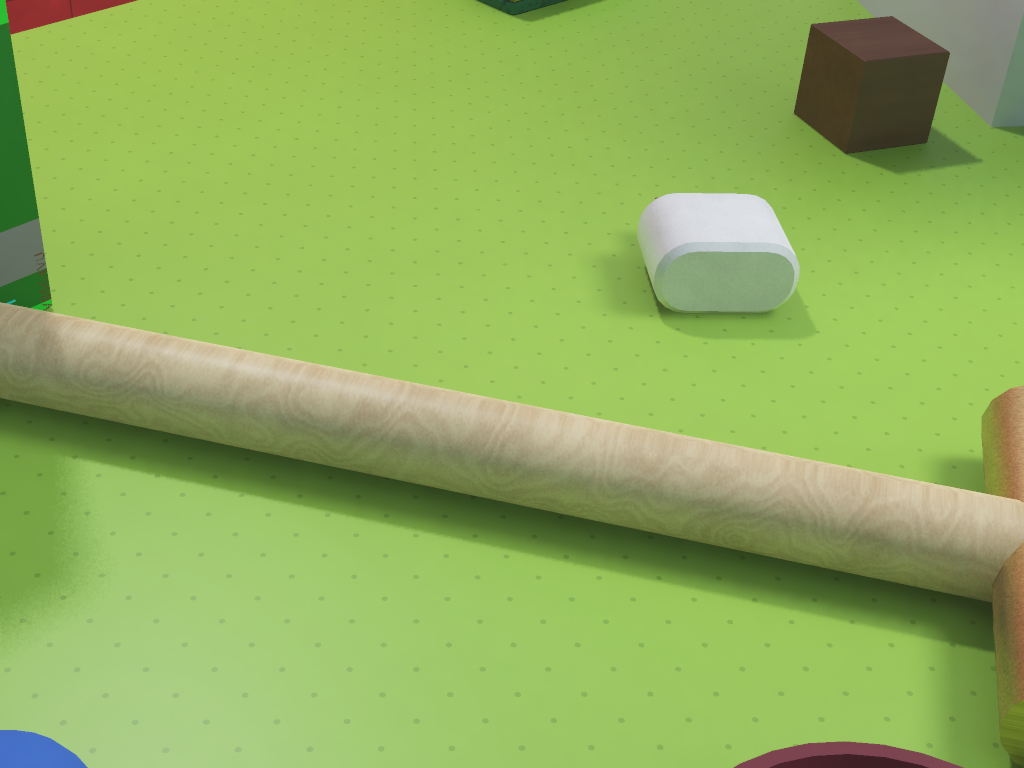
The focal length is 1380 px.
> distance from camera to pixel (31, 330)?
Approx. 356 millimetres
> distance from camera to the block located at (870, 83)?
Approx. 515 millimetres
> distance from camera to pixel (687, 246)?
Approx. 415 millimetres
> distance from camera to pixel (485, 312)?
Approx. 423 millimetres
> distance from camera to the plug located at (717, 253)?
Approx. 416 millimetres
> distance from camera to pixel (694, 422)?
Approx. 384 millimetres
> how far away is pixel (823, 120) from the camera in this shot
Approx. 540 millimetres
